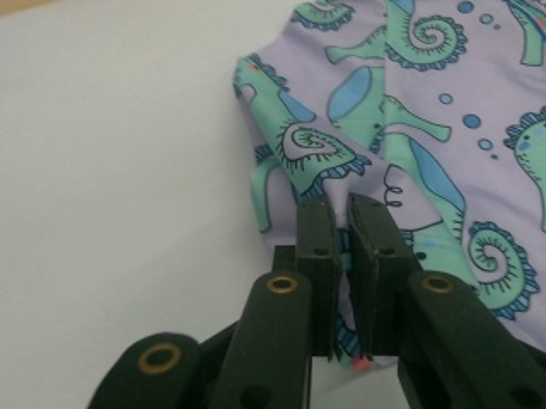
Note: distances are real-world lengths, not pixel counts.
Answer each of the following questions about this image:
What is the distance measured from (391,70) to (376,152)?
0.055 meters

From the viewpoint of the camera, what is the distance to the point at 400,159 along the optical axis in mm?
152

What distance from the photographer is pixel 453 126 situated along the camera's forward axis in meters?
0.165

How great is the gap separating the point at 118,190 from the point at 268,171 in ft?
0.223

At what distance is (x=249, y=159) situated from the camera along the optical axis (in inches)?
6.55

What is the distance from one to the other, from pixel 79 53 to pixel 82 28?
23mm

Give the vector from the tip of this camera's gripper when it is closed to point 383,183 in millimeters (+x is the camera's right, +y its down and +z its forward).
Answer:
(20, -14, 16)

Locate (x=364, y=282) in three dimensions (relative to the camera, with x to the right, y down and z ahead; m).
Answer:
(0.020, 0.017, 0.081)

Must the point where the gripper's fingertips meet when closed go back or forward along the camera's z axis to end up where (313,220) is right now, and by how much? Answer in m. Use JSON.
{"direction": "back", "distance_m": 0.019}

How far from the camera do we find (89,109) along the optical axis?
7.46 inches

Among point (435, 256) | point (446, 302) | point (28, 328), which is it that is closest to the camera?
point (446, 302)

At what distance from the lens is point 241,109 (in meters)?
0.179

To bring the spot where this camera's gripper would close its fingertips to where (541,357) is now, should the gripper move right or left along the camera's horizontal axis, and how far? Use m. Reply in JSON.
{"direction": "right", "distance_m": 0.025}

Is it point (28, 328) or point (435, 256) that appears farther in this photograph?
point (28, 328)

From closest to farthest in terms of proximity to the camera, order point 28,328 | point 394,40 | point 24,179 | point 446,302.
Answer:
1. point 446,302
2. point 28,328
3. point 24,179
4. point 394,40

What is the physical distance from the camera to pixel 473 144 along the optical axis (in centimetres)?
15.9

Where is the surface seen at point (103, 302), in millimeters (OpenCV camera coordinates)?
(-62, 36, 139)

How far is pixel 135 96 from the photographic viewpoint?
0.629 feet

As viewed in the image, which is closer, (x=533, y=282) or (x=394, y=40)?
(x=533, y=282)

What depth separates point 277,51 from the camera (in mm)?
198

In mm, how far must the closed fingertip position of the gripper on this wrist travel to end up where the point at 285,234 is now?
23

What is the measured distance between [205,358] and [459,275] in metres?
0.078

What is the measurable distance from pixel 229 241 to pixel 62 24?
181 mm

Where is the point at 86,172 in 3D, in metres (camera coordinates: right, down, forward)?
(-0.083, -0.014, 0.170)

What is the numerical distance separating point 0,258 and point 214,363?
13.0 centimetres

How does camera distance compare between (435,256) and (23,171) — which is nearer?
(435,256)

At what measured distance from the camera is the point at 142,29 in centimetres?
21.9
